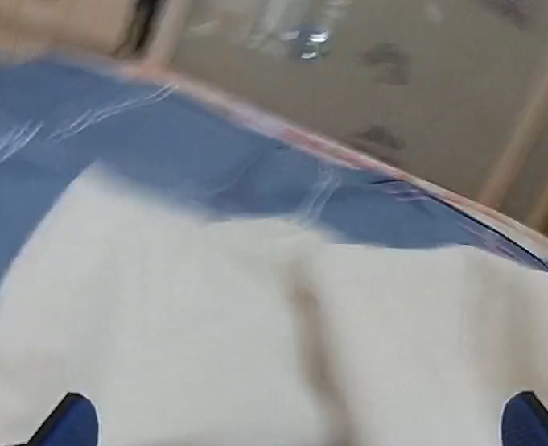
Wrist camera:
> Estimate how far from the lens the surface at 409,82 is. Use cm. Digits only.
96.3
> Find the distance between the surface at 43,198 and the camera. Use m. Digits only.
0.348
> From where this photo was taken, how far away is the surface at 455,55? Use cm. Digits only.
92.7
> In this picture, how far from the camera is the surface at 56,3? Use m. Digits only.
1.032
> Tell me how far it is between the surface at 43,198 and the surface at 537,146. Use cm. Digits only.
100.8
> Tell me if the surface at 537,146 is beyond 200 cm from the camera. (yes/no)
No
